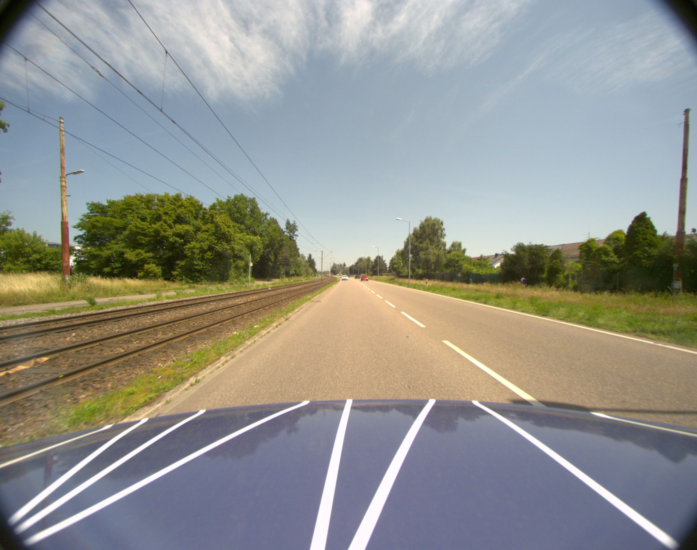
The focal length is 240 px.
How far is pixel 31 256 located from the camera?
41966mm

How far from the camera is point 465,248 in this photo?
171 ft

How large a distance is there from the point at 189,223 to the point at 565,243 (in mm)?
81052

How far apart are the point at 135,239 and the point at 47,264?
32.7 m

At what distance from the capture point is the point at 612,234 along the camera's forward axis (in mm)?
18734

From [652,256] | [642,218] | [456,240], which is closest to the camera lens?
[652,256]

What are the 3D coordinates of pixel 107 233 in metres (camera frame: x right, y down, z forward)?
(-26.88, -4.89, 27.19)

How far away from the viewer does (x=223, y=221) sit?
30912 millimetres

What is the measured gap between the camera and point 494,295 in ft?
56.2

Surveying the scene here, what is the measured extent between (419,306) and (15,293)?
20.5m

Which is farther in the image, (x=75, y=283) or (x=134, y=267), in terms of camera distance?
(x=134, y=267)

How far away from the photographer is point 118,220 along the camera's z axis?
27.5 m

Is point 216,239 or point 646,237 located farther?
point 216,239

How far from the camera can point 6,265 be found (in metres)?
39.9

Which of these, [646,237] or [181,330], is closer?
[181,330]

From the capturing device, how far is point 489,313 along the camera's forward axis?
1015 cm

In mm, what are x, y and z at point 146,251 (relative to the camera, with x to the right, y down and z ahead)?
(-22410, -2841, 26920)

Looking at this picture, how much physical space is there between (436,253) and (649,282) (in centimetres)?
3729

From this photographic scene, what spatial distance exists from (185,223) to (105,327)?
2626 cm

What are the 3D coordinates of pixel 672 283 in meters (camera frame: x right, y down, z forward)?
(17.67, 0.33, 13.40)

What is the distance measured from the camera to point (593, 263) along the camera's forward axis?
1741cm

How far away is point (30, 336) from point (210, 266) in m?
26.3

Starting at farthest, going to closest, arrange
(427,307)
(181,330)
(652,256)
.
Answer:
1. (652,256)
2. (427,307)
3. (181,330)
